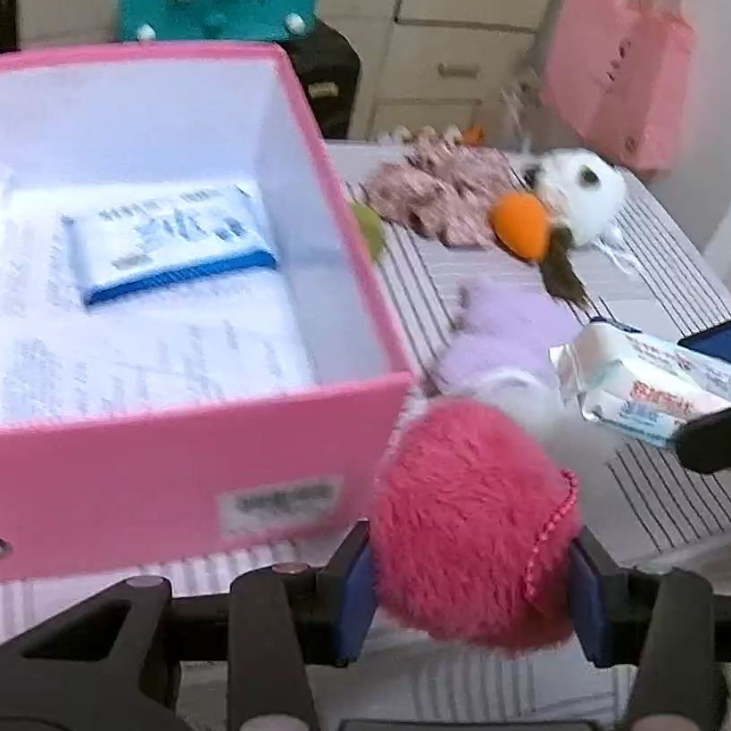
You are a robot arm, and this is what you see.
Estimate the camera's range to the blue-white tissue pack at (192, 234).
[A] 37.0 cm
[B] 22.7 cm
A
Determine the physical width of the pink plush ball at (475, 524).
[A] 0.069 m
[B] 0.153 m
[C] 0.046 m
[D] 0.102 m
C
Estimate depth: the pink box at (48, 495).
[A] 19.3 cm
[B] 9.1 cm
A
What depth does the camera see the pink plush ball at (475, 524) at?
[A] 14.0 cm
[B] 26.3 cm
A
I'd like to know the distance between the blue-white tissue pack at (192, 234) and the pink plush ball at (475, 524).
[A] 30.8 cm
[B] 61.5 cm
A
